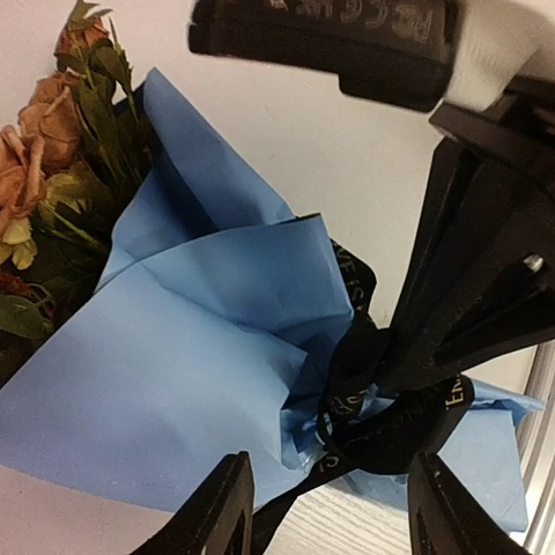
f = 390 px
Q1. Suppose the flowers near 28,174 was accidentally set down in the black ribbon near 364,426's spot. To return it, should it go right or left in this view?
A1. left

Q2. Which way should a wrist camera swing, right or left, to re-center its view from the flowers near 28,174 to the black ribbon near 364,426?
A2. right

